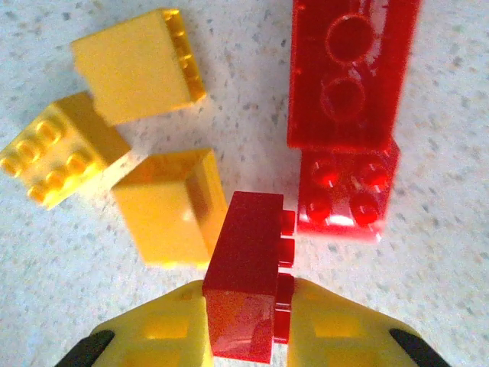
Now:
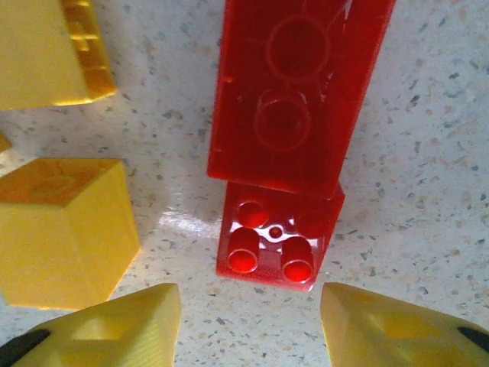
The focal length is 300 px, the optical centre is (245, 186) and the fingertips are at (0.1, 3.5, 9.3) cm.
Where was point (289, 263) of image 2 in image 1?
[358, 212]
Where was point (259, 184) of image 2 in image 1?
[328, 149]
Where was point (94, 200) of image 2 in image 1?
[201, 177]
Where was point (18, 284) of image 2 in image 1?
[152, 245]
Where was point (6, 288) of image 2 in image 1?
[143, 249]
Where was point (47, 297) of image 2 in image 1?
[173, 253]
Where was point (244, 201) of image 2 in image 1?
[317, 165]
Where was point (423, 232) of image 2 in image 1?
[481, 180]
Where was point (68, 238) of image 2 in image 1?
[187, 204]
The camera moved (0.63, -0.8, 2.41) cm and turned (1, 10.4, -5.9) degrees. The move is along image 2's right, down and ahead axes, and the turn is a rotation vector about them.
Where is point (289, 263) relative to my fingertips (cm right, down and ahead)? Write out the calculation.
Match in image 1: (358, 212)
Lens distortion: small
Without the rotation = (358, 212) rotated by (-1, -10.4, 5.9) degrees = (296, 224)
Parallax in y = 224 − 263 = -39 px
Pixels from centre = 224 − 186 = 38 px
Depth = (focal length × move down − pixels from centre × move ahead) / parallax = (300 × (-0.8) − 38 × 2.41) / (-39) = (-240 − 91.58) / (-39) = -331.58 / (-39) = 8.5 cm
Right of the camera = (x − centre x) × depth / focal length = (289 − 245) × 8.5 / 300 = 1.2 cm
Down from the camera = (y − centre y) × depth / focal length = (263 − 186) × 8.5 / 300 = 2.2 cm
Offset = (right, down, depth) − fingertips = (1.2, 2.2, 8.5) − (0.1, 3.5, 9.3) = (1.1, -1.3, -0.8) cm
Is that point where the fingertips would close? maybe
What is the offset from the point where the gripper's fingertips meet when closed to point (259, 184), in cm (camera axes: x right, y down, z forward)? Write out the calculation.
Match in image 1: (328, 149)
Lens distortion: small
Without the rotation = (328, 149) rotated by (-1, -10.4, 5.9) degrees = (275, 161)
Parallax in y = 161 − 184 = -23 px
Pixels from centre = 161 − 186 = -25 px
Depth = (focal length × move down − pixels from centre × move ahead) / parallax = (300 × (-0.8) − (-25) × 2.41) / (-23) = (-240 − (-60.25)) / (-23) = -179.75 / (-23) = 7.8 cm
Right of the camera = (x − centre x) × depth / focal length = (259 − 245) × 7.8 / 300 = 0.4 cm
Down from the camera = (y − centre y) × depth / focal length = (184 − 186) × 7.8 / 300 = -0.1 cm
Offset = (right, down, depth) − fingertips = (0.4, -0.1, 7.8) − (0.1, 3.5, 9.3) = (0.3, -3.6, -1.5) cm
Is that point where the fingertips would close? no
